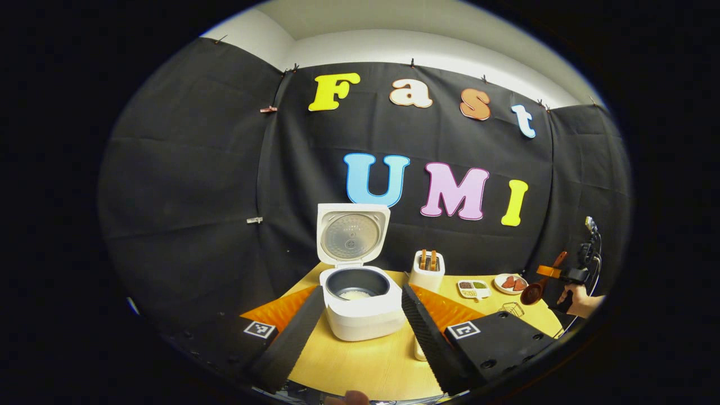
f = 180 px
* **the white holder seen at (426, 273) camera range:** 0.583 meters
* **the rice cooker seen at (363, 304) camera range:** 0.378 meters
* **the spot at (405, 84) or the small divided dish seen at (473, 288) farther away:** the spot at (405, 84)
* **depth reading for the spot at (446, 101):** 0.760 meters
